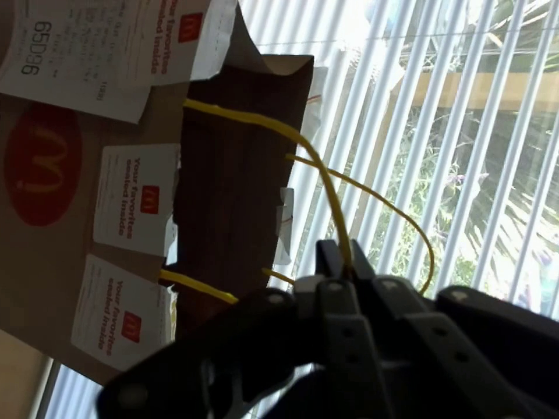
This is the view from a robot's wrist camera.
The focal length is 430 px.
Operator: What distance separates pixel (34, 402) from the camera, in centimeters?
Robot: Somewhere near 50.0 cm.
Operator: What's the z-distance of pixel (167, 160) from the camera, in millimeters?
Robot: Estimated at 230 mm.
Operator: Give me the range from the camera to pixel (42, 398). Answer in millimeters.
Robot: 507 mm, roughly.
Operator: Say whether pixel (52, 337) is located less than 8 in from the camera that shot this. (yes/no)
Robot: No
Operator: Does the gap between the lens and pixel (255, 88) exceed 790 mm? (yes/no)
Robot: No
